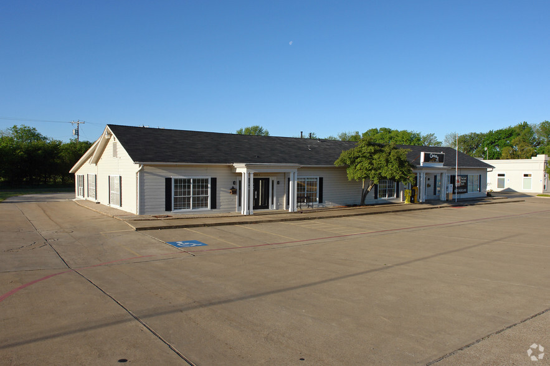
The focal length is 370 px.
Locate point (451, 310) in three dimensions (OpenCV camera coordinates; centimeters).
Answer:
(301, 217, 626)

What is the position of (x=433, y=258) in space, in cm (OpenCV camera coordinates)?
(446, 211, 1034)

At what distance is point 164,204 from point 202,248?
7461 millimetres

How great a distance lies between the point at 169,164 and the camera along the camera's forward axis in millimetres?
17797

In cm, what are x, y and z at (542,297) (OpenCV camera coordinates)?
(507, 218, 698)

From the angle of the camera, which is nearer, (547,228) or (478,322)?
(478,322)

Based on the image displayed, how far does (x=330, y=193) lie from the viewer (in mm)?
23750

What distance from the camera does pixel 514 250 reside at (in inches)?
455

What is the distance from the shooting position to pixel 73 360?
14.4 ft

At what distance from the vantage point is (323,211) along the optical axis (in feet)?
70.2

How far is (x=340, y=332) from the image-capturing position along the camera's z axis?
17.4 feet

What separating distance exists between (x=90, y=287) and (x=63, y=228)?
9.30 meters

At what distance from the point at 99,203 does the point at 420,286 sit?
899 inches

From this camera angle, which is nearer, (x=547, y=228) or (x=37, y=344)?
(x=37, y=344)

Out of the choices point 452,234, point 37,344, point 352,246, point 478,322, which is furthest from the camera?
point 452,234

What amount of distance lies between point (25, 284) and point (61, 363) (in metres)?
3.94

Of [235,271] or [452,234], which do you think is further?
[452,234]

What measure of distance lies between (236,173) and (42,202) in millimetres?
17725

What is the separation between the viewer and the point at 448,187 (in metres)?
31.7

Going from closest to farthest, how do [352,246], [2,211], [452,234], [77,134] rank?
[352,246], [452,234], [2,211], [77,134]

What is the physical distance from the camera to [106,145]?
22.9 m

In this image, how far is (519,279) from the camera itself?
8227 millimetres

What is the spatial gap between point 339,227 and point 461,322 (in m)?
10.6
